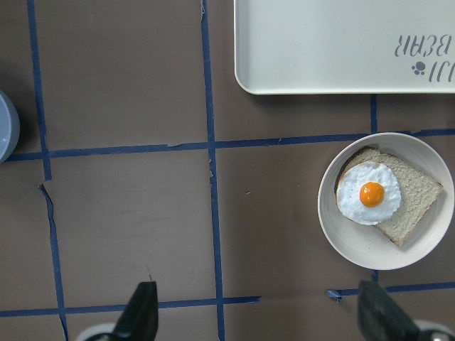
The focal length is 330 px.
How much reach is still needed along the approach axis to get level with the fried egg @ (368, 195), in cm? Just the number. 29.9
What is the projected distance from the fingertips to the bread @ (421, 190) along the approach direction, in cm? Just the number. 31.7
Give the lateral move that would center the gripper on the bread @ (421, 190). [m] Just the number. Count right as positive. 0.261
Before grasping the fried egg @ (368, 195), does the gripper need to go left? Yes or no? no
